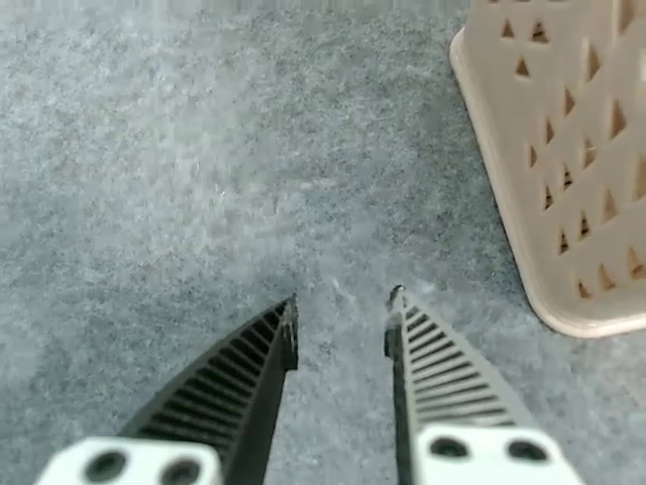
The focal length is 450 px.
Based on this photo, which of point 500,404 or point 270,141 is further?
point 270,141

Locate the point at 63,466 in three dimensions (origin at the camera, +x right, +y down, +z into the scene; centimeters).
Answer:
(-4.1, 3.5, 7.2)

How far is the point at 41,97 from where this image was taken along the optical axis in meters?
0.221

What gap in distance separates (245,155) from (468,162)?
0.095 meters

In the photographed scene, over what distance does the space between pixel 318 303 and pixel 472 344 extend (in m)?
0.059

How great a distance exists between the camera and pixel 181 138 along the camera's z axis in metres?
0.206

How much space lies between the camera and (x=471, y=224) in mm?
182

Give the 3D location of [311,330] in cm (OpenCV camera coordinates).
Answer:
(-0.4, 3.5, 17.6)

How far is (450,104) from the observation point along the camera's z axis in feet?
0.651

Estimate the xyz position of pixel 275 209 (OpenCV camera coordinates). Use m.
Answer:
(-0.020, -0.013, 0.192)

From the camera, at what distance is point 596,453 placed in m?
0.154

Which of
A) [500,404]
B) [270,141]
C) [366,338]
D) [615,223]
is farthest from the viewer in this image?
[270,141]

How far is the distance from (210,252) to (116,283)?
0.041 m

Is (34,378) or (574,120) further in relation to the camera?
(34,378)

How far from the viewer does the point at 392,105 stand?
201 millimetres

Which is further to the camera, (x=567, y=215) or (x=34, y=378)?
(x=34, y=378)

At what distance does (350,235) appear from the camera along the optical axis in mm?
185

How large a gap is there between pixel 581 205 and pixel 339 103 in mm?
113

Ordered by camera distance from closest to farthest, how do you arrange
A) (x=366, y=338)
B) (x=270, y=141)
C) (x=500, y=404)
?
(x=500, y=404) < (x=366, y=338) < (x=270, y=141)

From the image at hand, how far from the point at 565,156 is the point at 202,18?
0.595 ft

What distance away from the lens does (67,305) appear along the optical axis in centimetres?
18.9

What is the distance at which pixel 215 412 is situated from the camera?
0.090 meters

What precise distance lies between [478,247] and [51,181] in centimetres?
18.8
